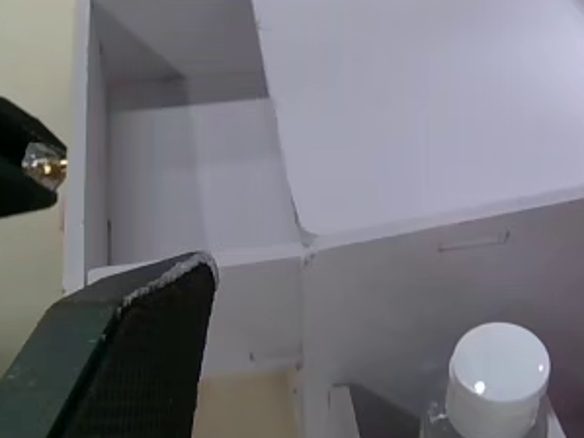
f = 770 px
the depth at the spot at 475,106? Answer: 9.0 inches
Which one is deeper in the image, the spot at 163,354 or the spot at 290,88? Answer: the spot at 290,88
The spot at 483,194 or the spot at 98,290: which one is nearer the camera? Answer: the spot at 98,290
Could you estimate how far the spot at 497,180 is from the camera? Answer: 8.0 inches
